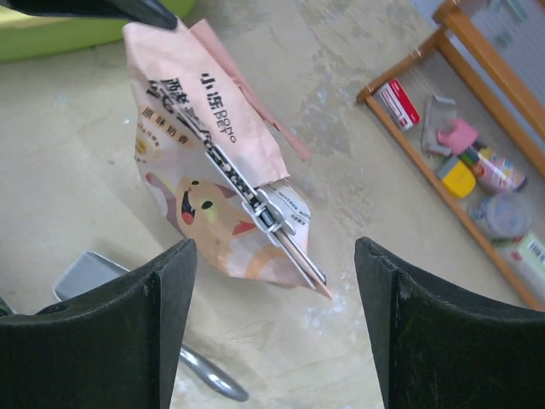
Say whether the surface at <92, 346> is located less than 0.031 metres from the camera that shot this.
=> No.
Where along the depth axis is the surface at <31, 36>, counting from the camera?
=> About 369 millimetres.
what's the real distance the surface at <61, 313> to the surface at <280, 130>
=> About 306 millimetres apart.
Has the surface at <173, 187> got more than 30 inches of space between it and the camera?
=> No.
